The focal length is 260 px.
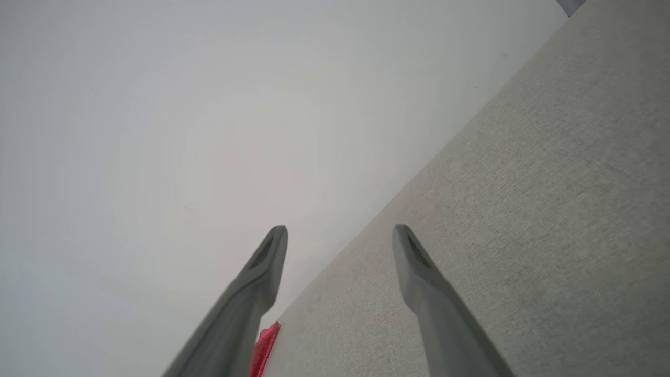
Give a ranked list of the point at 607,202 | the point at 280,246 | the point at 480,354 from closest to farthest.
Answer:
the point at 480,354 → the point at 280,246 → the point at 607,202

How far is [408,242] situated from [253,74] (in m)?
0.451

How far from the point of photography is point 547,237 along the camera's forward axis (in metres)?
0.172

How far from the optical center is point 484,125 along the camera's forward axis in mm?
291

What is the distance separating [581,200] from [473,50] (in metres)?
0.340

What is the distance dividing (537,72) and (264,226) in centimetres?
55.5

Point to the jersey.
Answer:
(264, 346)

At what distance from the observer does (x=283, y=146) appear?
20.19 inches

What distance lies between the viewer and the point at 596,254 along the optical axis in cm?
14.4

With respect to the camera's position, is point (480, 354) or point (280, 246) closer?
point (480, 354)

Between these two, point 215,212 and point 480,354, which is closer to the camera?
point 480,354

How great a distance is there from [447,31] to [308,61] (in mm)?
228

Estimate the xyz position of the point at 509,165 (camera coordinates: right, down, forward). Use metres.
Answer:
(0.159, -0.021, 0.230)

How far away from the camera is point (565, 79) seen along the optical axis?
22.4cm

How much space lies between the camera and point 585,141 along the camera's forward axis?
0.592 feet

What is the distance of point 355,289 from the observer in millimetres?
374

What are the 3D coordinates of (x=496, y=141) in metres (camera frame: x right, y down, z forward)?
(0.167, -0.048, 0.261)

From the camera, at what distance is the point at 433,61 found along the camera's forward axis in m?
0.420
